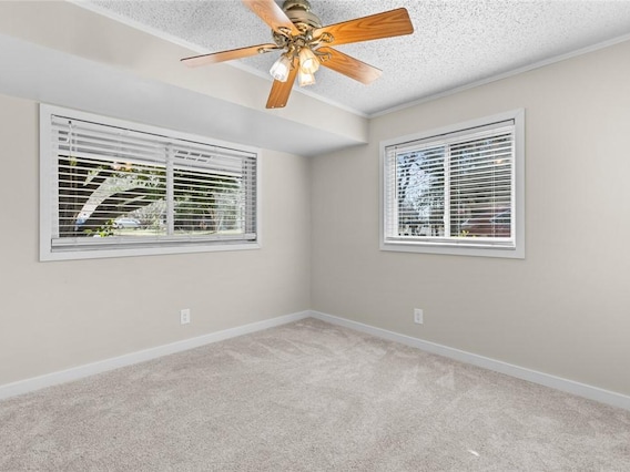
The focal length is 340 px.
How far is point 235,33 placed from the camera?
6.85 ft

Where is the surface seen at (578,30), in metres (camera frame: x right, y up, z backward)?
(1.60, 1.25, -2.09)

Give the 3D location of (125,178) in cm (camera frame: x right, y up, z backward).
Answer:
(-161, 49, -288)

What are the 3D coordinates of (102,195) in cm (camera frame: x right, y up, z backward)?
(-173, 33, -276)

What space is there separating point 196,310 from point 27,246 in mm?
1427

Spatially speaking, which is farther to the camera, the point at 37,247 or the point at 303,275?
the point at 303,275

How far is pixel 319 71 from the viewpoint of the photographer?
8.46 feet

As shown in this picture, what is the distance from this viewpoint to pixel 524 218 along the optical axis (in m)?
2.57

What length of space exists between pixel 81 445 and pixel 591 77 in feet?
12.5

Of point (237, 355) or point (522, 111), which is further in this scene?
point (237, 355)

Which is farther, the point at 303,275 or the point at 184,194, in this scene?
the point at 303,275

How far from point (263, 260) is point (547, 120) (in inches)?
114

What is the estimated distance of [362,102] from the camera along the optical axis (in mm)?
3239

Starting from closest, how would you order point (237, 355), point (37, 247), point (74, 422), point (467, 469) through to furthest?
point (467, 469)
point (74, 422)
point (37, 247)
point (237, 355)

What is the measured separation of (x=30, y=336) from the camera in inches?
93.9

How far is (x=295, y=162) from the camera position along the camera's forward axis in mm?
4166

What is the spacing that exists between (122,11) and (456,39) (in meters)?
1.98

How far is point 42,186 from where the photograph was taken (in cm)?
241

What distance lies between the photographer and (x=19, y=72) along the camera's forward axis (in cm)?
195

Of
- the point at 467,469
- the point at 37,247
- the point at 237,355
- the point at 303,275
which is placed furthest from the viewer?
the point at 303,275

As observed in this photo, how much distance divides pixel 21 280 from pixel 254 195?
2124mm

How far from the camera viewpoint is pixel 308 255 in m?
4.36

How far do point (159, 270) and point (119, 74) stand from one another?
1654 mm
